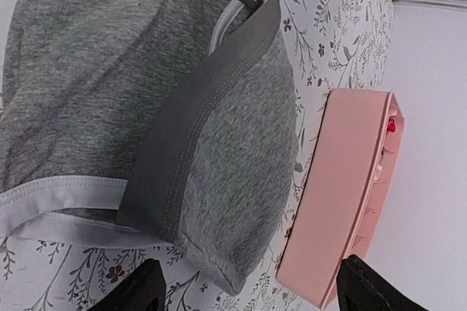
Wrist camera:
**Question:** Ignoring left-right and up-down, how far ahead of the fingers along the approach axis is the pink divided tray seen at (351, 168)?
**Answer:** 18.3 cm

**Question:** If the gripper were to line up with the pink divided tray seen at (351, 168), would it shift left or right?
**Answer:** right

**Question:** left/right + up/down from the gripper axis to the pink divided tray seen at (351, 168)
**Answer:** 12.0 cm to the right, 6.8 cm down

